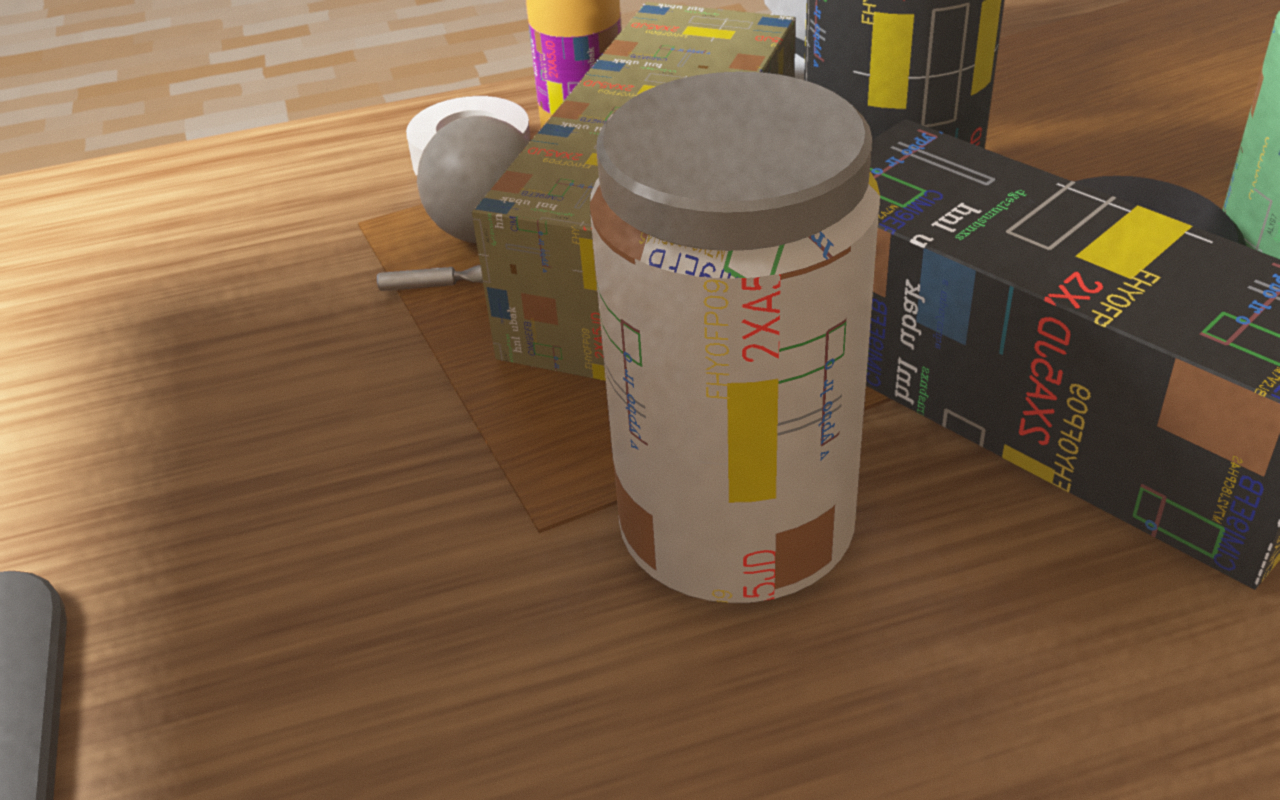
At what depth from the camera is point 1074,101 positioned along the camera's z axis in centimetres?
66.7

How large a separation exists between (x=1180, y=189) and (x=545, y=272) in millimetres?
266

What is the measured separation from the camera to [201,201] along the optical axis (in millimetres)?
643

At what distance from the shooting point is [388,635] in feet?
1.398

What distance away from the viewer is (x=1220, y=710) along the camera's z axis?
15.22 inches

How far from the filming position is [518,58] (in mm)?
2359

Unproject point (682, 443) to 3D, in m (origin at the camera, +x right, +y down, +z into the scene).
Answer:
(0.012, 0.013, 0.378)

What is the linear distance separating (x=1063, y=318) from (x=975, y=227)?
0.171 ft

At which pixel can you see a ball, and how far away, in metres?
[465,169], 0.556 metres

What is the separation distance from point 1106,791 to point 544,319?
10.27 inches

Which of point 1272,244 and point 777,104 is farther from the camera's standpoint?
point 1272,244

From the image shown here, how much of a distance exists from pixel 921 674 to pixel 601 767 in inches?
4.07

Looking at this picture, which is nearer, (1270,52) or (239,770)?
(239,770)

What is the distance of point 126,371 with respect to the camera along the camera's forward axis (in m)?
0.541

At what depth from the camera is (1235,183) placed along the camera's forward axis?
527 mm

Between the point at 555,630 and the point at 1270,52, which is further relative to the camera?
the point at 1270,52

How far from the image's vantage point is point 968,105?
527 mm

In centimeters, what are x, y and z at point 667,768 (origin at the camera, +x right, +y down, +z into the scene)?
(0.8, 10.9, 38.2)
